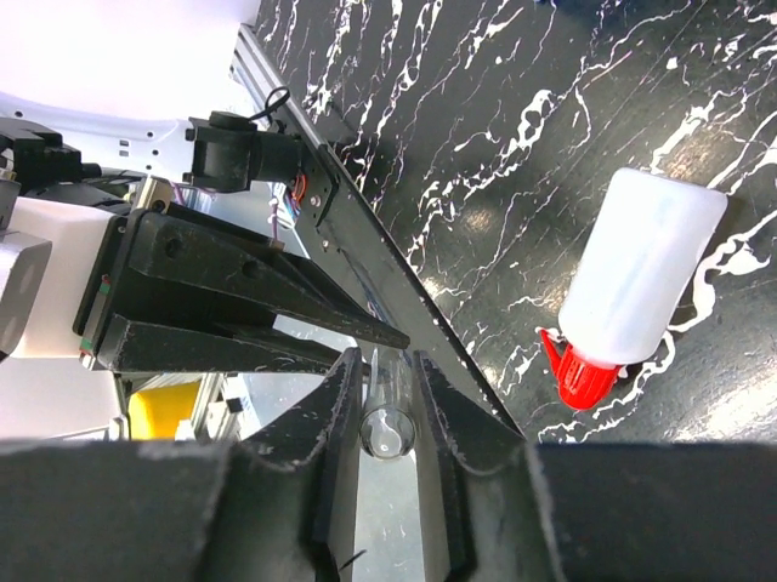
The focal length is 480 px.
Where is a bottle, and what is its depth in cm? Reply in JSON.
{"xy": [657, 221], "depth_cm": 24.4}
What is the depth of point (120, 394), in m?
2.138
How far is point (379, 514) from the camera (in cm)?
54.4
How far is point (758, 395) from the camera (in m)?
0.257
